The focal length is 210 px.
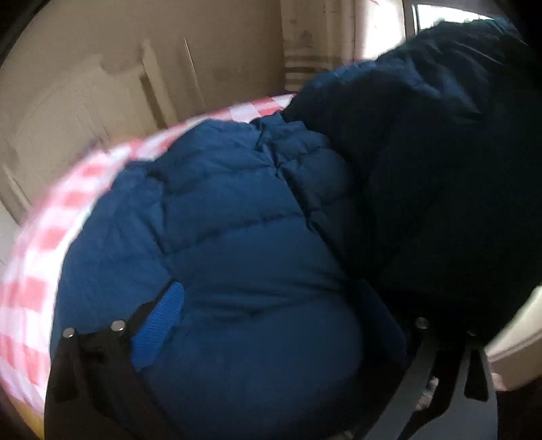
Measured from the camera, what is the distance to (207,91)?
94.3 cm

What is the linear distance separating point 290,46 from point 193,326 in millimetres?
1053

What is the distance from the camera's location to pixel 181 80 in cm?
84.9

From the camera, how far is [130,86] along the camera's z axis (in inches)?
28.69

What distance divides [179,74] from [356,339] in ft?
4.051

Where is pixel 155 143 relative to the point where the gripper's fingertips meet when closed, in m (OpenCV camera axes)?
(-0.250, -0.210, 0.253)

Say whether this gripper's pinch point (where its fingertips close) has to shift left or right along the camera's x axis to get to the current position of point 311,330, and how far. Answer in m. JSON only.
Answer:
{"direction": "right", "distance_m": 0.020}

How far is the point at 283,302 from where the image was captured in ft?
0.334

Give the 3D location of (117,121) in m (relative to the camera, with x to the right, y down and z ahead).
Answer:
(-0.839, -0.558, 0.815)

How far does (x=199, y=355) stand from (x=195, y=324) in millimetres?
17

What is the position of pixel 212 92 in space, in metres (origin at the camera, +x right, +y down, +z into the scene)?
(-0.315, -0.716, 0.958)

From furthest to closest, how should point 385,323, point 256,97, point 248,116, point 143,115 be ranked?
point 256,97 > point 143,115 > point 248,116 > point 385,323

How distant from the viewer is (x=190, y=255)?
0.114 m

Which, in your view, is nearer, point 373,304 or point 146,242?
point 373,304

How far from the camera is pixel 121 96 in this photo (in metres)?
0.738

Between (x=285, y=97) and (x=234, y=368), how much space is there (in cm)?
56.8

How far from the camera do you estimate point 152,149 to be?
1.172 feet

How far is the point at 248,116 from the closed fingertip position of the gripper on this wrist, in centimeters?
36.4

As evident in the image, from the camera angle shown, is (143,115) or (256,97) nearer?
(143,115)

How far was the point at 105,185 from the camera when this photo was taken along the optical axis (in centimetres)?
29.5

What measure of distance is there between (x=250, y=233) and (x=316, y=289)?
0.160 ft

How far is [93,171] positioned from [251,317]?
0.481 m

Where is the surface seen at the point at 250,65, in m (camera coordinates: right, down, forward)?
(-0.110, -0.873, 0.917)

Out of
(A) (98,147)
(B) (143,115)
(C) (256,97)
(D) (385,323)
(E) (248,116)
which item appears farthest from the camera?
(C) (256,97)

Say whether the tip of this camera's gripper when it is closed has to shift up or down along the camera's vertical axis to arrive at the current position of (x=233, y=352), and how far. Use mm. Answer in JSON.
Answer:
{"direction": "down", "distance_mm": 27}

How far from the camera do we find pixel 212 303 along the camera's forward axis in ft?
0.332

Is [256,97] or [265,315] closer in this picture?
[265,315]
